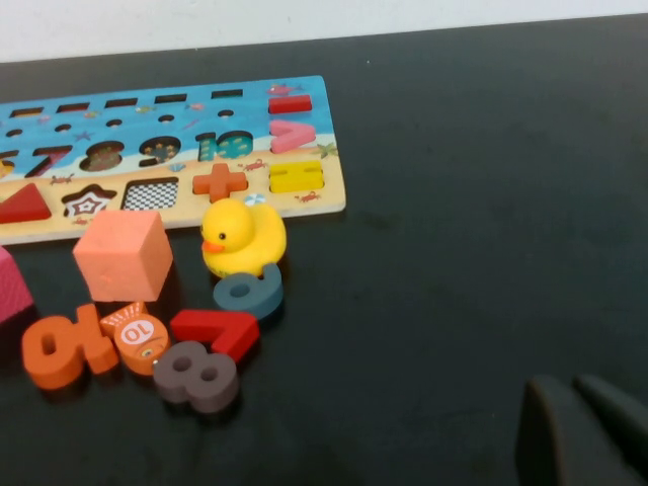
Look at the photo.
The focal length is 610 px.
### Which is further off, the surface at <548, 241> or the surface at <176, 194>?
surface at <176, 194>

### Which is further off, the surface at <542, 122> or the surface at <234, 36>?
surface at <234, 36>

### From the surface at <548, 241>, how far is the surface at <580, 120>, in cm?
13.0

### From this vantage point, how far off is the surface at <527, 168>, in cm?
36.7

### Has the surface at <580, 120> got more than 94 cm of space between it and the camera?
no

